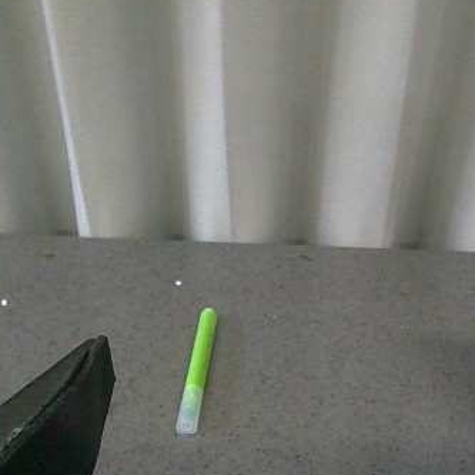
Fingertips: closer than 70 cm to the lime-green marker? Yes
